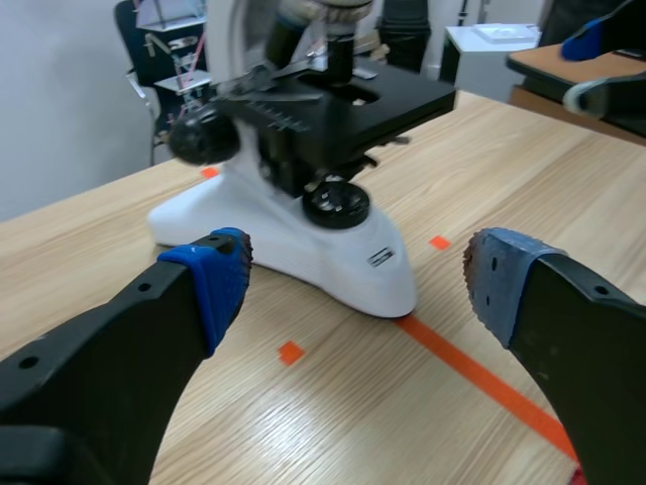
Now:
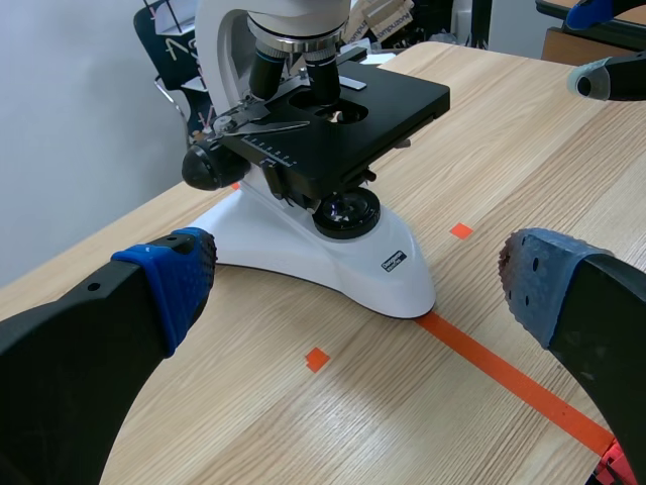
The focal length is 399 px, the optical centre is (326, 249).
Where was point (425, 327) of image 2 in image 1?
[404, 329]
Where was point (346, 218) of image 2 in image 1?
[337, 208]
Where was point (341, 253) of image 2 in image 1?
[328, 243]
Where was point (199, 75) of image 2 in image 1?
[176, 74]
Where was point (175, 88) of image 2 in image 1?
[147, 85]
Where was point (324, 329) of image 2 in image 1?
[299, 324]
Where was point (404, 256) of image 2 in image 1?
[390, 253]
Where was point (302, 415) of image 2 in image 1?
[271, 410]
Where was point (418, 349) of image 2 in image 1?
[397, 349]
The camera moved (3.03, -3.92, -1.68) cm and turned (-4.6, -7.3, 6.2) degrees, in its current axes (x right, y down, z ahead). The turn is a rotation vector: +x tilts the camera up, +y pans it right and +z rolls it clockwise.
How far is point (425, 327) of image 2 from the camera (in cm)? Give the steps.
Same point in image 1: (404, 329)
Lens distortion: small
Corrected for the turn = (404, 329) rotated by (4.6, 7.3, -6.2) degrees = (464, 287)
Disparity in y = 287 - 327 = -40 px
Pixels from centre = 287 - 249 = 38 px
Depth = (focal length × move down - pixels from centre × move ahead) / disparity = (399 × (-3.92) - 38 × (-1.68)) / (-40) = (-1564.08 - (-63.84)) / (-40) = -1500.24 / (-40) = 37.5 cm
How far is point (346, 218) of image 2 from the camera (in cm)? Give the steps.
Same point in image 1: (337, 208)
Lens distortion: small
Corrected for the turn = (337, 208) rotated by (4.6, 7.3, -6.2) degrees = (382, 171)
Disparity in y = 171 - 218 = -47 px
Pixels from centre = 171 - 249 = -78 px
Depth = (focal length × move down - pixels from centre × move ahead) / disparity = (399 × (-3.92) - (-78) × (-1.68)) / (-47) = (-1564.08 - 131.04) / (-47) = -1695.12 / (-47) = 36.1 cm
